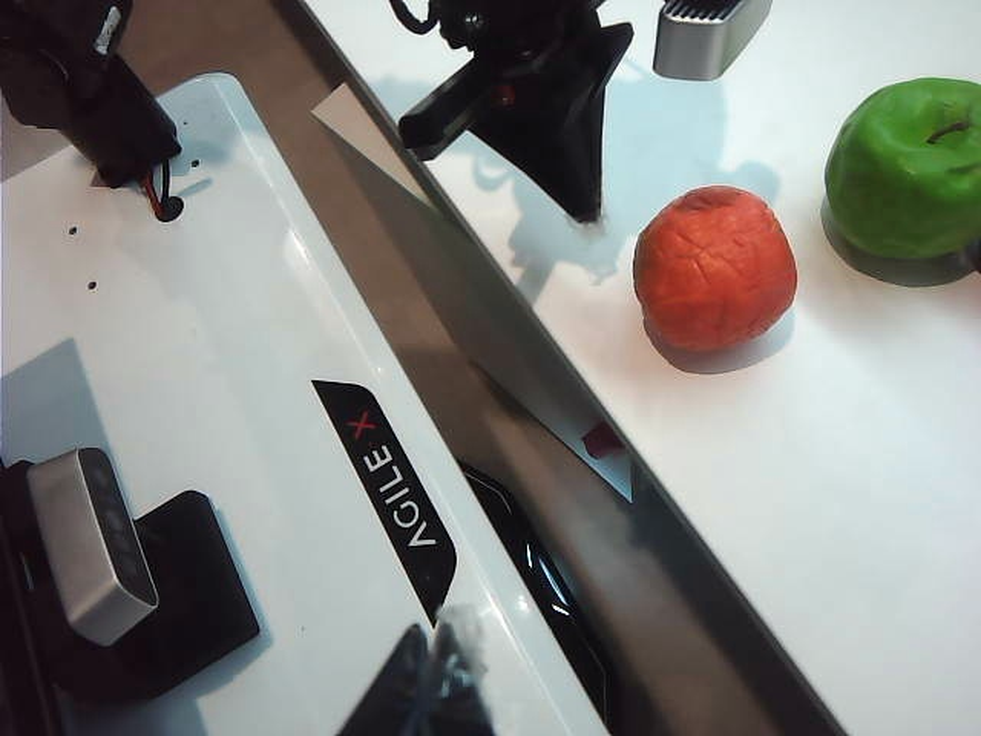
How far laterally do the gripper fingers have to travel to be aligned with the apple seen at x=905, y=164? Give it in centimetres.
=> 17.5 centimetres to the right
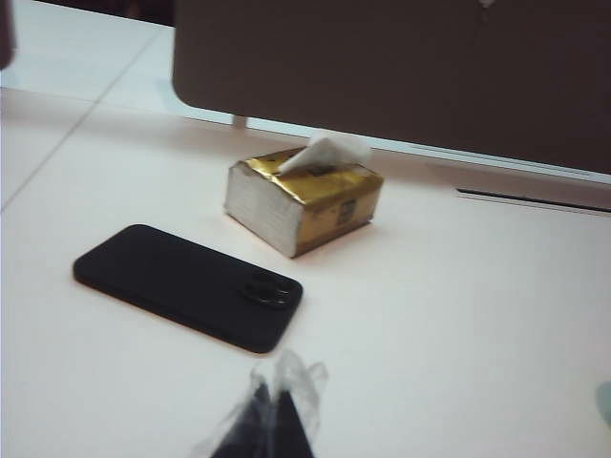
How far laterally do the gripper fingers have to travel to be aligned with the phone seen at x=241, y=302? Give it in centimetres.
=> 4.6 centimetres to the left
